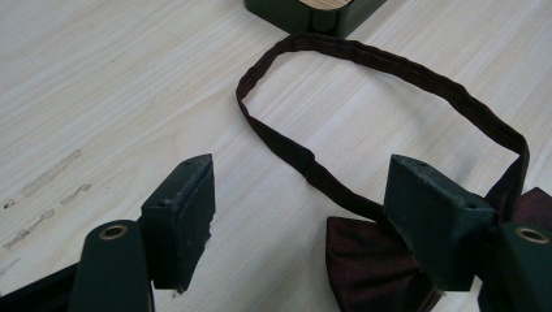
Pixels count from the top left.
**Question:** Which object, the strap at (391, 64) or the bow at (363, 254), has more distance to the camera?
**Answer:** The strap.

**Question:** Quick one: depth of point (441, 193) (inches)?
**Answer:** 3 in.

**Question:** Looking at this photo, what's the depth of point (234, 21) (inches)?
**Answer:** 9 in.

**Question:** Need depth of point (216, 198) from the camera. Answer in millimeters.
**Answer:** 158 mm.

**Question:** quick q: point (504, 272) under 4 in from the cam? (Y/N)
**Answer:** Y.

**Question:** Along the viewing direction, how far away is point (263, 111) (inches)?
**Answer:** 7 in.

